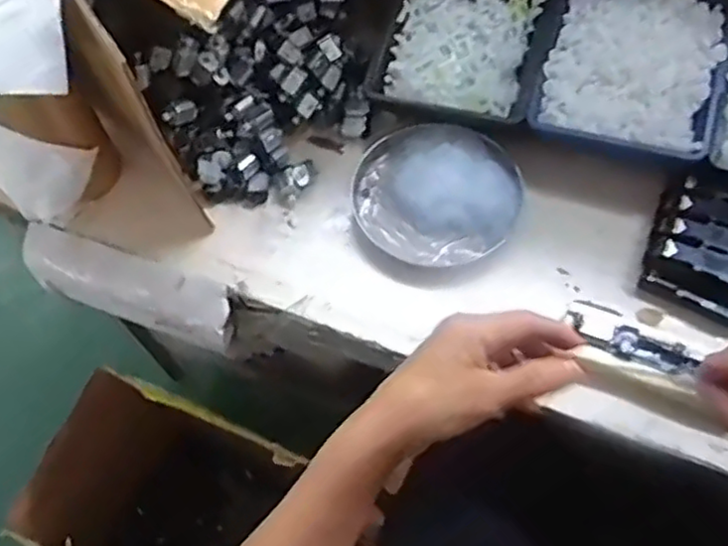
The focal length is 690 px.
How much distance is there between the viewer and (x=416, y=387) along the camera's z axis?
35.8cm

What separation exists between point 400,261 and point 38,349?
110.8 centimetres

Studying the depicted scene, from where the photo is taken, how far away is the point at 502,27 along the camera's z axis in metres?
0.630

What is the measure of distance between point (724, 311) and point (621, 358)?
96 millimetres

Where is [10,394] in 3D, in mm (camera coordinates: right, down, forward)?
(-720, 248, 1391)

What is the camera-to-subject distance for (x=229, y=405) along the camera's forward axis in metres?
1.216

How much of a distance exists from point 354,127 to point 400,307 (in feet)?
0.602

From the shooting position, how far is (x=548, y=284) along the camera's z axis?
1.877 ft

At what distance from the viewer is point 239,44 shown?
0.618 m

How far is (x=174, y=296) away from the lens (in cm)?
57.0

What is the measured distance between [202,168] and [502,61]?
0.288 metres

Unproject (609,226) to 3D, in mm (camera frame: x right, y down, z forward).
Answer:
(207, -39, 584)

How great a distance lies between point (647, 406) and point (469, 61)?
334 millimetres

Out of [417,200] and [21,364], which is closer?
[417,200]

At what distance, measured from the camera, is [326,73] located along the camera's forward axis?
646mm

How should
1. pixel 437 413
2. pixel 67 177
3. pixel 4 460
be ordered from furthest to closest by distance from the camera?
pixel 4 460
pixel 67 177
pixel 437 413

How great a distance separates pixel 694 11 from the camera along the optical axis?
0.585m

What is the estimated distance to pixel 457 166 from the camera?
59.8cm

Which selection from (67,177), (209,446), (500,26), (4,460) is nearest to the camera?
(67,177)

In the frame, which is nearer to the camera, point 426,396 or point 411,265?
point 426,396

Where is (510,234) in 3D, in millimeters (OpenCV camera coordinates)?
(124, -32, 583)

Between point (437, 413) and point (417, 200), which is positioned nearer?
point (437, 413)
